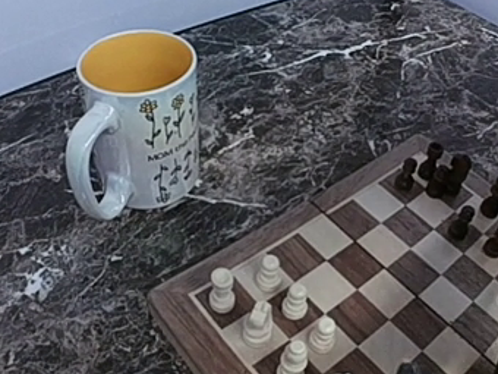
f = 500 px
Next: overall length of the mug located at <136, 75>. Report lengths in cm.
13.8
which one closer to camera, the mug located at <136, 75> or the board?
board
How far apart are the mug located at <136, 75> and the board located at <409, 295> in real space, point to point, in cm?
26.4
